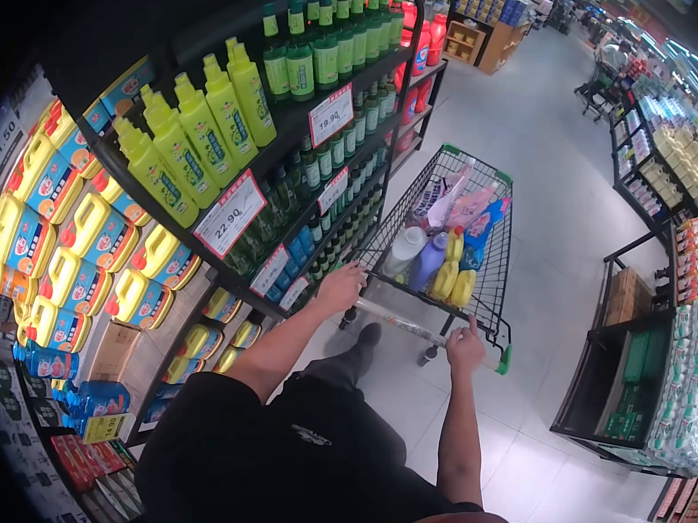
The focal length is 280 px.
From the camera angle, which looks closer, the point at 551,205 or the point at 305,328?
the point at 305,328

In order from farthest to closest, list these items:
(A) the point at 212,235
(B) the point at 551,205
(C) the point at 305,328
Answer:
(B) the point at 551,205
(C) the point at 305,328
(A) the point at 212,235

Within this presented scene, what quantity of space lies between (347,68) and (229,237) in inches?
17.40

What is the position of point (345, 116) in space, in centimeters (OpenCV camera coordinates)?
(-1.7, -33.9, 57.9)

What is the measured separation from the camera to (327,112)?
0.521m

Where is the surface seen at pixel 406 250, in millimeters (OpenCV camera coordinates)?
(198, -38, 934)

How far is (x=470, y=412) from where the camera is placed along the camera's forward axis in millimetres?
482

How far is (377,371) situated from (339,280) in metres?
0.930

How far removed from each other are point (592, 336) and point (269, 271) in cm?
218.3

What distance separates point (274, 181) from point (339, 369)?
0.547m

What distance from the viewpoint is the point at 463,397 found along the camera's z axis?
0.514m

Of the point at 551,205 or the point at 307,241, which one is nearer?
the point at 307,241

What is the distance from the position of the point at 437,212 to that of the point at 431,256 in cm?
17.4

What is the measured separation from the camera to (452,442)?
1.393 ft

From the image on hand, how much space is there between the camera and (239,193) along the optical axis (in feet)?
1.458

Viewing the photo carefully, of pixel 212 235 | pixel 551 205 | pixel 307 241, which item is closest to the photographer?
pixel 212 235

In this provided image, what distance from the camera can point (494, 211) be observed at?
998 mm

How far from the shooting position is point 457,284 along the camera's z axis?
98.1cm

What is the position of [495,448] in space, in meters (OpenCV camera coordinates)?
(0.903, 1.214, 1.274)

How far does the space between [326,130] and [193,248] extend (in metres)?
0.370

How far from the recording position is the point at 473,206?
97.9 cm

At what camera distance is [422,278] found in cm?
102.8
